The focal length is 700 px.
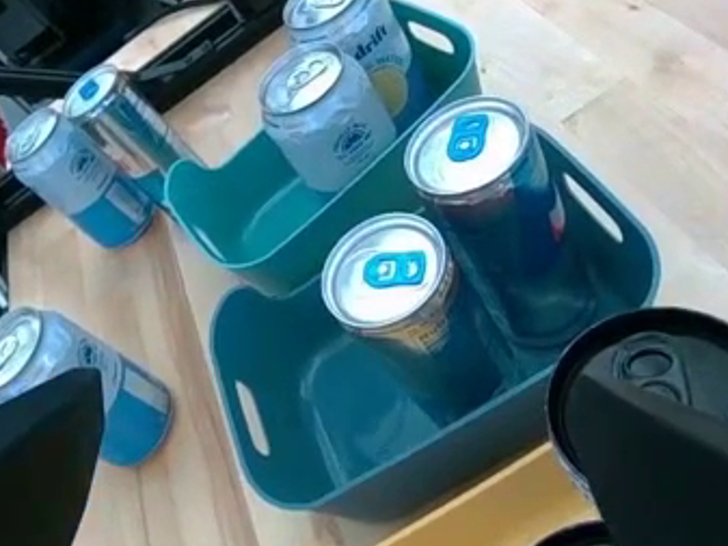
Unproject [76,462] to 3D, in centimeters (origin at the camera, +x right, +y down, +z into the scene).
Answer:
(-3.9, 2.6, 9.0)

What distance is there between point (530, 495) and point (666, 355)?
0.143 meters

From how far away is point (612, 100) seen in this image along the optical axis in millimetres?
451

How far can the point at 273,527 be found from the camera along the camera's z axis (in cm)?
39.0

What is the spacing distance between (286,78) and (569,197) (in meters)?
0.165

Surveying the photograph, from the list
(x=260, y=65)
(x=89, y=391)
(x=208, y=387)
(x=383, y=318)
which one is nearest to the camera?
(x=89, y=391)

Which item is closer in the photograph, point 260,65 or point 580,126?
point 580,126

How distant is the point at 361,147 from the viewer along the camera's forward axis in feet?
1.305

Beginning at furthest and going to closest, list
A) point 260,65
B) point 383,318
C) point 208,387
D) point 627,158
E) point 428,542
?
point 260,65 → point 208,387 → point 627,158 → point 428,542 → point 383,318

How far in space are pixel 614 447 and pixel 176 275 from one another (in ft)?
1.577

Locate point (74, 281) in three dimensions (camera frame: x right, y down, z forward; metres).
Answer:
(-0.261, 0.008, 0.601)

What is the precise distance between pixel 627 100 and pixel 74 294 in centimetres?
45.7

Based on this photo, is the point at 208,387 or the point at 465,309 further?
the point at 208,387

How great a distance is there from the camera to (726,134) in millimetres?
405

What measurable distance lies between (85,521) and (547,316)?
1.072 ft

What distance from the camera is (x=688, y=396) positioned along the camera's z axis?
0.182 metres

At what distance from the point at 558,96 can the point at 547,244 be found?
0.193 m

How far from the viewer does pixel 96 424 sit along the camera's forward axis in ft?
0.322

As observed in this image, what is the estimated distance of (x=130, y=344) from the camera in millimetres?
524

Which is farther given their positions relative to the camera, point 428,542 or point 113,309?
point 113,309

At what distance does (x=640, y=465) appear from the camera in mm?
94

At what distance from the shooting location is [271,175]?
19.35 inches

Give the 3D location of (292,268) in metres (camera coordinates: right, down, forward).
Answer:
(-0.040, -0.002, 0.379)
